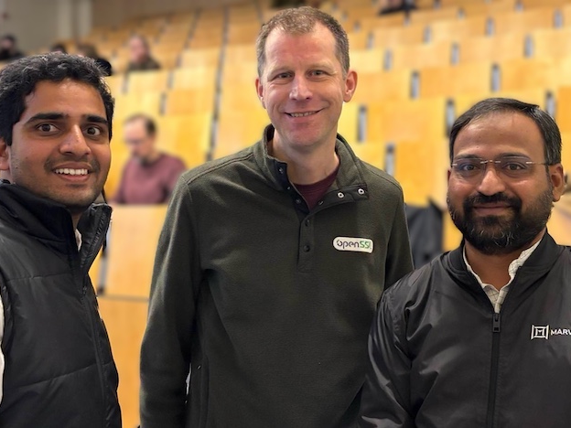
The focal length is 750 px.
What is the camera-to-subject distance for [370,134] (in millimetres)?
2594

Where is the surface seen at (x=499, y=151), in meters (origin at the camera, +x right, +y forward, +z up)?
(0.23, 0.82, 0.07)

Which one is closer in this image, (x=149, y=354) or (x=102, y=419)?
(x=102, y=419)

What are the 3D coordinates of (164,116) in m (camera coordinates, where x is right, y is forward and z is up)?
(-0.51, 3.17, 0.41)

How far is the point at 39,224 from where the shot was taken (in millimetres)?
799

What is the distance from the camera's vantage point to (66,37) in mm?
7266

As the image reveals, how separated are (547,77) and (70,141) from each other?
7.15 feet

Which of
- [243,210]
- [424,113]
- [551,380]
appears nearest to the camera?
[551,380]

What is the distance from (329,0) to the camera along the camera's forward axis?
5.32 m

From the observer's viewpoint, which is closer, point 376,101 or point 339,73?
point 339,73

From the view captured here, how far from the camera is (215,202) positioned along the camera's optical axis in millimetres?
966

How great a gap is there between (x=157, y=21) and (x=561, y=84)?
15.0ft

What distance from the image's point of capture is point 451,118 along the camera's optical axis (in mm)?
2434

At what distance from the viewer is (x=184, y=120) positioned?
295 centimetres

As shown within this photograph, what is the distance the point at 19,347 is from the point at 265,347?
0.31 m

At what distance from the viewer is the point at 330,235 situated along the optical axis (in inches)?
37.8

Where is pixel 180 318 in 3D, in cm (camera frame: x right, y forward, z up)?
(-13, 97, -13)

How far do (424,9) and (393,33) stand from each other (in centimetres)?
78

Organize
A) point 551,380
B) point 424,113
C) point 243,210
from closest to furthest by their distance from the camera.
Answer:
1. point 551,380
2. point 243,210
3. point 424,113

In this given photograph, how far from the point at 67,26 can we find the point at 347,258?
22.8 feet

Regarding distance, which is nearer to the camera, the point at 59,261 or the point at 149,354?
the point at 59,261

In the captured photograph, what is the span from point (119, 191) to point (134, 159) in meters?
0.14

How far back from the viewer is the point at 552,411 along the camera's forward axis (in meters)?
0.75
